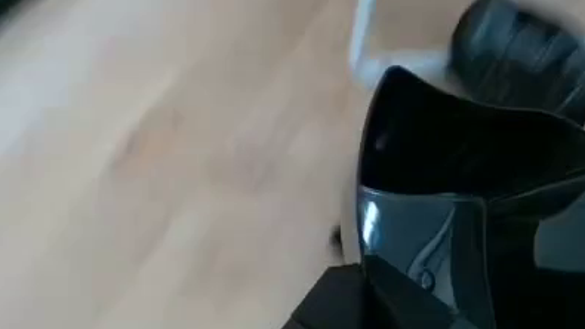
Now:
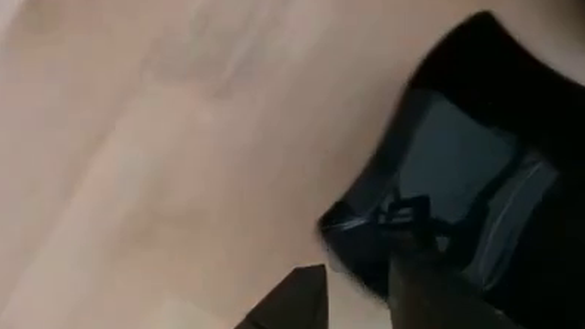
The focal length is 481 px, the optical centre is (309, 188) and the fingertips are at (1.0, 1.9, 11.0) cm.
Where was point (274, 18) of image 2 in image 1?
[287, 140]
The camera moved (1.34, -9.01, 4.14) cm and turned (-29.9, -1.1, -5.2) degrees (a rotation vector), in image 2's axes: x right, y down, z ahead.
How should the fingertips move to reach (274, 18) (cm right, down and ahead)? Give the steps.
In image 1: (287, 140)
Lens distortion: small
With the camera's turn undone = (287, 140) rotated by (29.9, 1.1, 5.2) degrees = (311, -158)
Parallax in y = -158 - 18 = -176 px
Pixels from centre = -158 - 188 = -346 px
Depth = (focal length * move down - pixels from centre * move ahead) / parallax = (481 * (-9.01) - (-346) * 4.14) / (-176) = (-4333.81 - (-1432.44)) / (-176) = -2901.37 / (-176) = 16.5 cm
Right of the camera = (x - centre x) * depth / focal length = (274 - 309) * 16.5 / 481 = -1.2 cm
Down from the camera = (y - centre y) * depth / focal length = (18 - 188) * 16.5 / 481 = -5.8 cm
From the fingertips = (right, down, depth) - fingertips = (-1.2, -5.8, 16.5) - (1.0, 1.9, 11.0) = (-2.2, -7.7, 5.5) cm
Would the fingertips close on that exact spot? no
